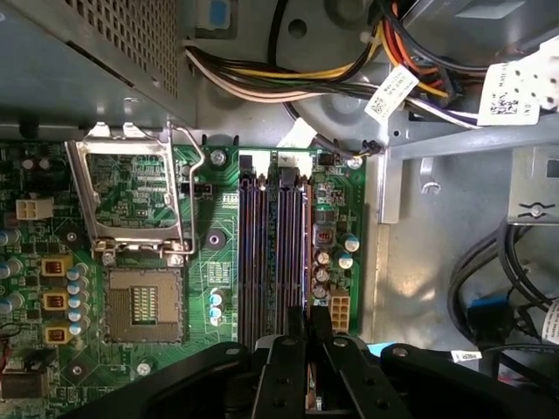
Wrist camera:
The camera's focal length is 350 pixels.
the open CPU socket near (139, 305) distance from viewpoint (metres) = 0.186
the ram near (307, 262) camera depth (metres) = 0.177
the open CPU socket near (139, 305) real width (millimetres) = 41
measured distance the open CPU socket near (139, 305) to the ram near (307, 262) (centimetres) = 9.4
